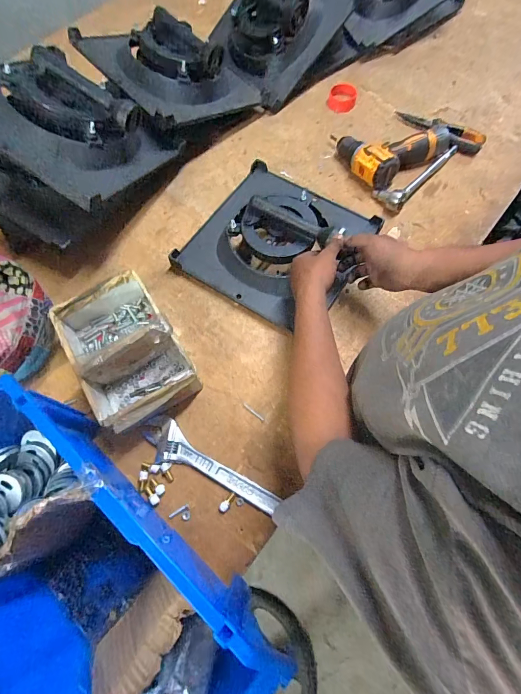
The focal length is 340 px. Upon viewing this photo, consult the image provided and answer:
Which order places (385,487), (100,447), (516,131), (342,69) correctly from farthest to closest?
(342,69)
(516,131)
(100,447)
(385,487)

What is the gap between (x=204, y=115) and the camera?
0.724 metres

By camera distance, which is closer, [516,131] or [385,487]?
[385,487]

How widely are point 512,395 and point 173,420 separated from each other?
0.458 meters

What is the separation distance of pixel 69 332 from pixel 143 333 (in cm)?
17.3

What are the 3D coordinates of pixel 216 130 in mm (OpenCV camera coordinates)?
(-95, -470, 765)

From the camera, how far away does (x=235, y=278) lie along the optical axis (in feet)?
2.050

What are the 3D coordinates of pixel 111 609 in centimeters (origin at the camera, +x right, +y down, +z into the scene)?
(-19.5, 34.7, 43.8)

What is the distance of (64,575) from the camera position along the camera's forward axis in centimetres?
45.1

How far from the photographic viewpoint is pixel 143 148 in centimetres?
64.5

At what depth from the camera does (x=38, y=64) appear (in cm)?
54.5

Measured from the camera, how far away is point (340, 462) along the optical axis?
286 millimetres

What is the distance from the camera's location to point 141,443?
0.526 m

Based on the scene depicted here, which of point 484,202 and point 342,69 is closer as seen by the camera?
point 484,202

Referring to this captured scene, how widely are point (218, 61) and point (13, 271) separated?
1.973 ft

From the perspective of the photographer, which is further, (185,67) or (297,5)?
(297,5)

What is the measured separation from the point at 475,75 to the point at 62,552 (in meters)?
1.343

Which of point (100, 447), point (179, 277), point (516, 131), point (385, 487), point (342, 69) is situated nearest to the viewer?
point (385, 487)

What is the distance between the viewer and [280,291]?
0.609m

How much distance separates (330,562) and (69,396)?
1.654ft

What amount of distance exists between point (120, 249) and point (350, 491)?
623 millimetres

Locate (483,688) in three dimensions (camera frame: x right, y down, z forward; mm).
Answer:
(85, 131, 124)

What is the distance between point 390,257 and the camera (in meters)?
0.499
